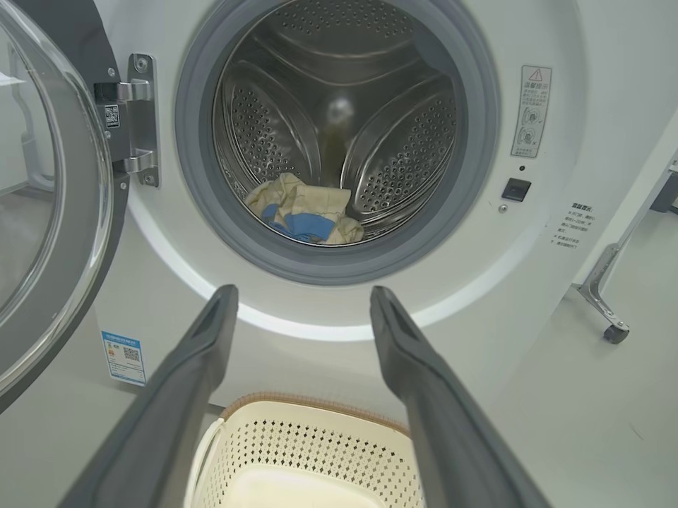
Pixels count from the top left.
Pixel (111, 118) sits 11.3 in from the camera.
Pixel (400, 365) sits 3.3 in from the camera.
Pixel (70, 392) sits 21.0 in from the camera.
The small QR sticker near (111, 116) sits 11.3 in from the camera.
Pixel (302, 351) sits 18.4 in from the camera.
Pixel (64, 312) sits 8.7 in from the camera.
